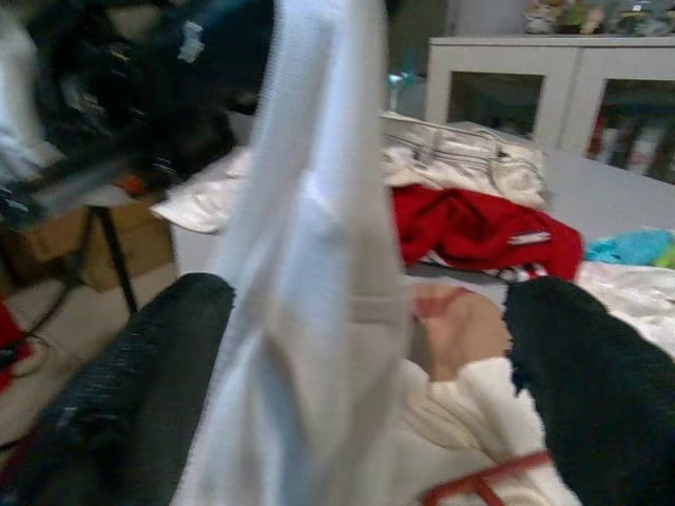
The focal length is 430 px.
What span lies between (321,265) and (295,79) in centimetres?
4.5

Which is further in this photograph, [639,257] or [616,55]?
[616,55]

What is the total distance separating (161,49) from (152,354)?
0.084m

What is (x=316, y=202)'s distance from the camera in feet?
0.340

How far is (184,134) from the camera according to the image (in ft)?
0.458

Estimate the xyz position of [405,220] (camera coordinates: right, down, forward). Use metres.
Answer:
(0.069, -0.029, 0.434)

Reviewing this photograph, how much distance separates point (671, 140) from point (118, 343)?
1323 millimetres

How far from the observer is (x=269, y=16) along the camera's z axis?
0.334ft

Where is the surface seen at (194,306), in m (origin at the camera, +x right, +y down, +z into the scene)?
(-0.028, 0.011, 0.082)

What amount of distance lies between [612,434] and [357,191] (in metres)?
0.069

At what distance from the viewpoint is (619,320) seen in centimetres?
7.5

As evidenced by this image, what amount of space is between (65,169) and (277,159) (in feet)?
0.211

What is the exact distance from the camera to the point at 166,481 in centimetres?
6.3

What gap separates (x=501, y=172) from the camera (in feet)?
1.768

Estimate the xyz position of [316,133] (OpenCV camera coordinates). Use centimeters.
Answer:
(-0.5, -2.8, 10.2)

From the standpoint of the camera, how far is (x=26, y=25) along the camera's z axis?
0.131 metres

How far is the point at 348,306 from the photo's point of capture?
11.1 centimetres

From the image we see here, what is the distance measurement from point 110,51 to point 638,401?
5.88 inches

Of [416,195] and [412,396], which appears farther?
[416,195]

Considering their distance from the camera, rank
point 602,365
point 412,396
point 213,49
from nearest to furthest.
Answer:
1. point 602,365
2. point 213,49
3. point 412,396

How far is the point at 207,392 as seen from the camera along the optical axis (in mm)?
82

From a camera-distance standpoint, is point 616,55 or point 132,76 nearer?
point 132,76

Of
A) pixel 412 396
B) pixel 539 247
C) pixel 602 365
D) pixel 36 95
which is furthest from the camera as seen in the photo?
pixel 539 247
